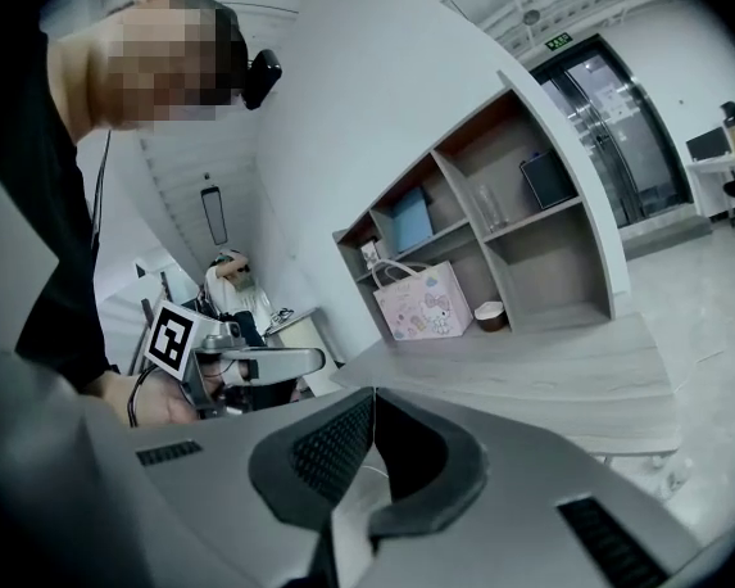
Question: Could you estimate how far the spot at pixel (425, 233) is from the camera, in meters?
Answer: 0.611

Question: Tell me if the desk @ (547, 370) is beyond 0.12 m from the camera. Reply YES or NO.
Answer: YES

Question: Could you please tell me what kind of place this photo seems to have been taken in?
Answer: It looks like an indoor office or workspace with white walls.

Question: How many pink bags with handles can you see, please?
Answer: One pink bag.

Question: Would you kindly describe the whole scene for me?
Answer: A dark gripper fills the bottom of the view, with a wooden desk and a set of open shelves beyond it that hold a few items, including a pink bag with a cartoon character. On the left is a person in dark clothing whose face is blurred, near a black-and-white square marker, and another person in a light top is further back. A dark-framed glass door stands on the right.

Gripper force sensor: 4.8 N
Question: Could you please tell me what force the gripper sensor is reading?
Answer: The gripper force sensor is reading 4.8 N.

